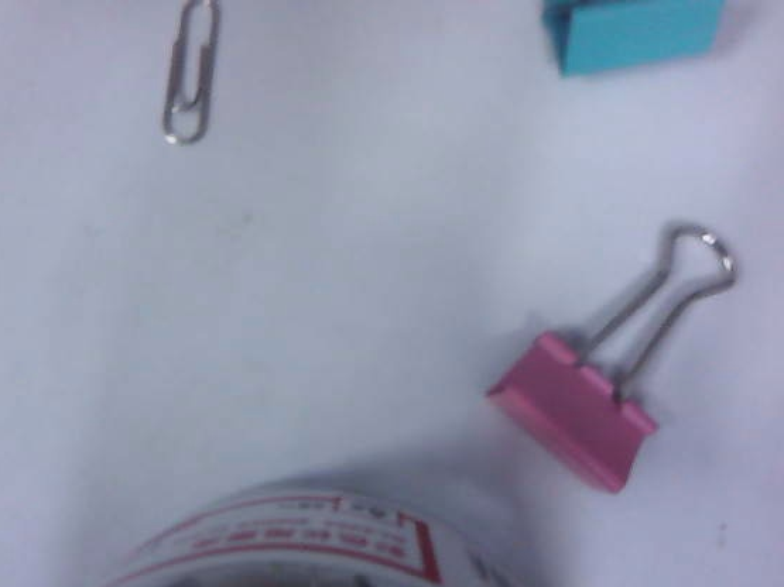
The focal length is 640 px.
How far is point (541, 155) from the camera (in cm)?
11.9
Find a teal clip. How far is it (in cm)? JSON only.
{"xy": [596, 34], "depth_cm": 10.9}
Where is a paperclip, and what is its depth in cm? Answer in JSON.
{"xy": [195, 105], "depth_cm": 12.4}
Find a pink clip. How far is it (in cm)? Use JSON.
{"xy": [581, 415], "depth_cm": 11.2}
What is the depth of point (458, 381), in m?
0.120
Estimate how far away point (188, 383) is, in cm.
12.4
